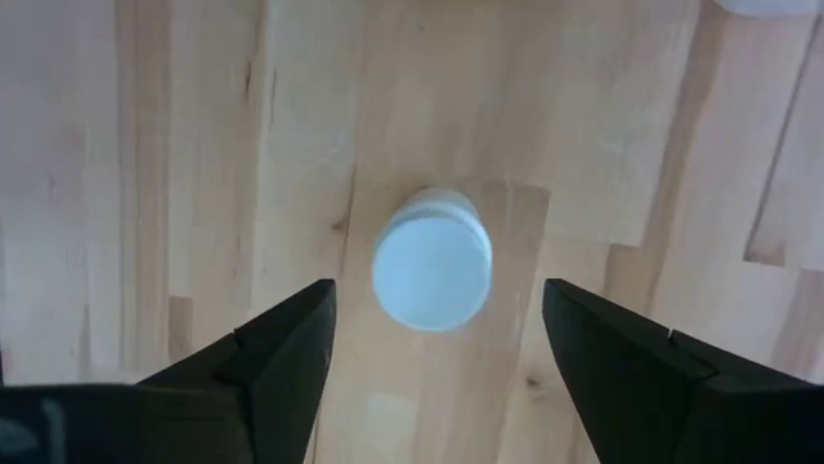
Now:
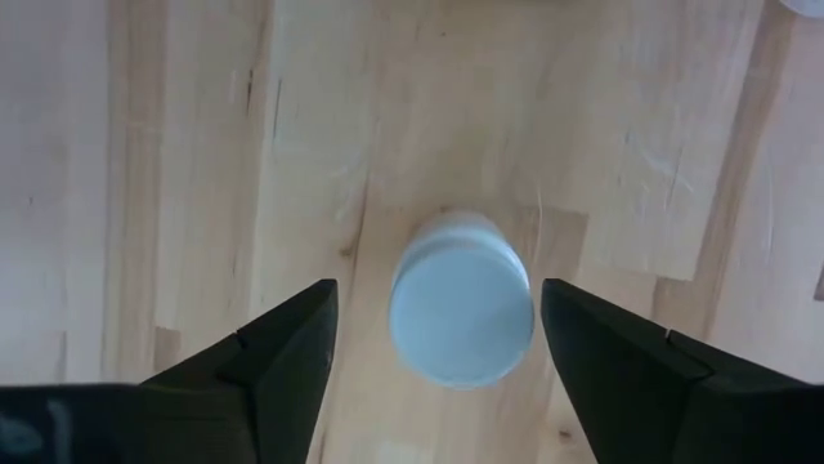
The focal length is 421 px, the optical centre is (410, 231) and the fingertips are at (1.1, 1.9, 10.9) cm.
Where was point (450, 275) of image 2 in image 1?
[423, 240]
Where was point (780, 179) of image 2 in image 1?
[716, 157]
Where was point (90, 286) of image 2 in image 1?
[108, 263]
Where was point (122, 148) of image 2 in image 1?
[132, 136]
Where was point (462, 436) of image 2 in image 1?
[443, 384]
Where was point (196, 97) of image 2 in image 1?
[199, 88]
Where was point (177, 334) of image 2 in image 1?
[189, 301]
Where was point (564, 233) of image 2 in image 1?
[529, 208]
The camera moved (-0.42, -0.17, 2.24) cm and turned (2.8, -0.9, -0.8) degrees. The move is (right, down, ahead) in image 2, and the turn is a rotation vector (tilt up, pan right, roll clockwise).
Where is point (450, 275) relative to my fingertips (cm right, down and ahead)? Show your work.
Match in image 1: (423, 240)
Lens distortion: small
Corrected for the turn = (423, 240) rotated by (-2.8, 0.9, 0.8) degrees = (429, 261)
Disparity in x = 429 − 450 = -21 px
Pixels from centre = 429 − 410 = 19 px
Depth = (focal length × move right − pixels from centre × move ahead) ÷ disparity = (421 × (-0.42) − 19 × 2.24) ÷ (-21) = (-176.82 − 42.56) ÷ (-21) = -219.38 ÷ (-21) = 10.4 cm
Right of the camera = (x − centre x) × depth ÷ focal length = (450 − 410) × 10.4 ÷ 421 = 1.0 cm
Down from the camera = (y − centre y) × depth ÷ focal length = (275 − 231) × 10.4 ÷ 421 = 1.1 cm
From the fingertips = (right, down, depth) − fingertips = (1.0, 1.1, 10.4) − (1.1, 1.9, 10.9) = (-0.1, -0.8, -0.5) cm
Between the fingers? yes
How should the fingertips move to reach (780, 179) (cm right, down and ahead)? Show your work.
Match in image 1: (716, 157)
Lens distortion: small
Corrected for the turn = (716, 157) rotated by (-2.8, 0.9, 0.8) degrees = (725, 182)
Disparity in x = 725 − 780 = -55 px
Pixels from centre = 725 − 410 = 315 px
Depth = (focal length × move right − pixels from centre × move ahead) ÷ disparity = (421 × (-0.42) − 315 × 2.24) ÷ (-55) = (-176.82 − 705.6) ÷ (-55) = -882.42 ÷ (-55) = 16.0 cm
Right of the camera ≈ 14.3 cm
Down from the camera ≈ -2.0 cm
From the fingertips = (right, down, depth) − fingertips = (14.3, -2.0, 16.0) − (1.1, 1.9, 10.9) = (13.2, -3.9, 5.1) cm
Between the fingers? no
